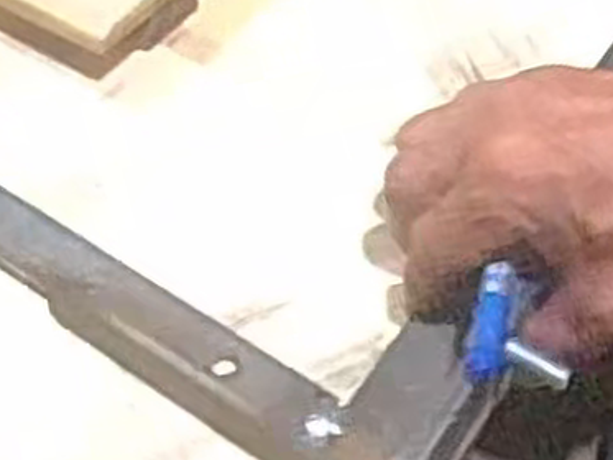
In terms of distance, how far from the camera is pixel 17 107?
0.500 m

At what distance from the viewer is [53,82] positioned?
1.672 ft

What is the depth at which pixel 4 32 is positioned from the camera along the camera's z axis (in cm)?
52.3

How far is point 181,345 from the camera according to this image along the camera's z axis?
422 mm

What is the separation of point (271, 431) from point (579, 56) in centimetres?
23.2

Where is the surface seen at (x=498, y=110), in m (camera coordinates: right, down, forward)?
(0.059, -0.037, 0.379)

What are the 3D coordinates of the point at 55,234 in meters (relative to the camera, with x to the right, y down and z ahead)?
(-0.092, 0.001, 0.451)

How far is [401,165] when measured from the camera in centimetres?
41.7

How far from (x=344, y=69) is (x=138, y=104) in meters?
0.089

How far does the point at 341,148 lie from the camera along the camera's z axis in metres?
0.502

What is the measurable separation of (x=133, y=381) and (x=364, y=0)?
0.225 metres

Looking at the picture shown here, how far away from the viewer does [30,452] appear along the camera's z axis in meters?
0.403

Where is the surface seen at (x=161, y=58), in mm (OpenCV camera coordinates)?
(-62, -73, 519)

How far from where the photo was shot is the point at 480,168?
0.374 m

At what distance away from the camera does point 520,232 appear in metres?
0.376

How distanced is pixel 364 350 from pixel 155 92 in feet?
0.494
